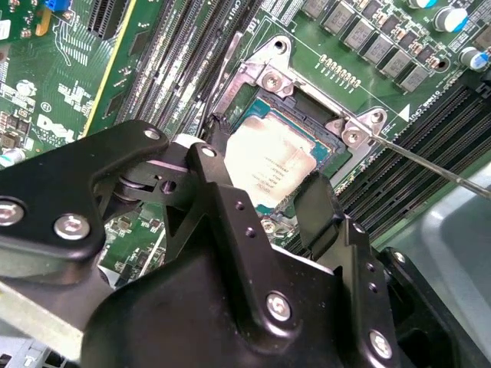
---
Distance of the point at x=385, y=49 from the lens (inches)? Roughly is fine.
5 in

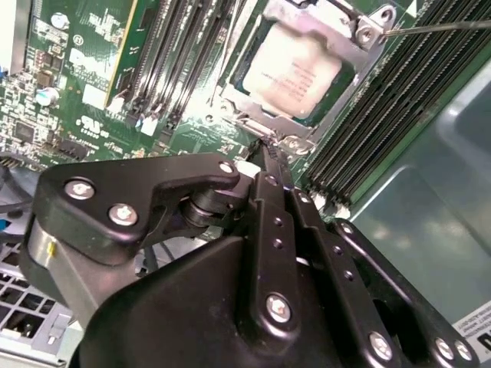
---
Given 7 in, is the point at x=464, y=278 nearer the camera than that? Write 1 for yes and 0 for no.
1

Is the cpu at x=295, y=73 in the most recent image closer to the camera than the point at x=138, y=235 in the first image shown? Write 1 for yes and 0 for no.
1

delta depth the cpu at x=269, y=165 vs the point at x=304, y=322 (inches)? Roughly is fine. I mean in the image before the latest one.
3 in

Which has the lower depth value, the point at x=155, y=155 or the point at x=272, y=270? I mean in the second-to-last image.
the point at x=272, y=270

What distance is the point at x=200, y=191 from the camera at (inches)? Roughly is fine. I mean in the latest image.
4 in

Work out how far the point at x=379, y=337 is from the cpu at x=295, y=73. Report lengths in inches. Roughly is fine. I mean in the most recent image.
5 in

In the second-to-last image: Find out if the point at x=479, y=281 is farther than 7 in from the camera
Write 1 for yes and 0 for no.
0

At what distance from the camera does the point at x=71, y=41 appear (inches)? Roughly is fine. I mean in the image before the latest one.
5 in

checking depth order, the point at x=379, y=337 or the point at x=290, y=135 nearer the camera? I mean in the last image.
the point at x=379, y=337

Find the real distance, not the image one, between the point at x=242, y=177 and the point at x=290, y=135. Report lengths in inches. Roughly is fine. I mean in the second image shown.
3 in

